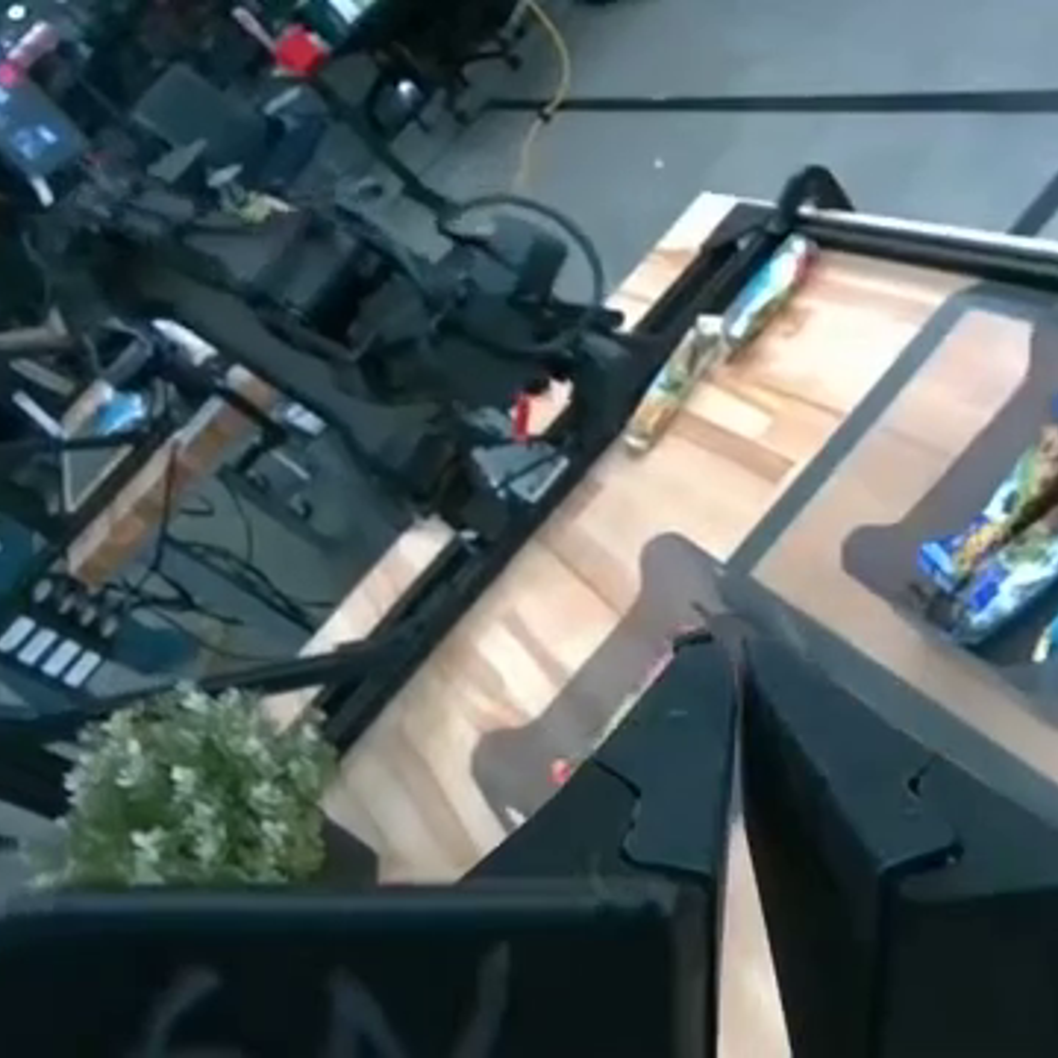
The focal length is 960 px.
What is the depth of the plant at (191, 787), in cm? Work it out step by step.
Actual span ≈ 15.2 cm
Edge pixels: (69, 787), (324, 787)
Span in pixels = 324 − 69 = 255 px
Distance = focal length × actual span ÷ span in pixels = 960 × 15.2 ÷ 255 = 57.2 cm
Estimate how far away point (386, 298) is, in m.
0.563
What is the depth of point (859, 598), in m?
0.588
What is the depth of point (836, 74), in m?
2.914
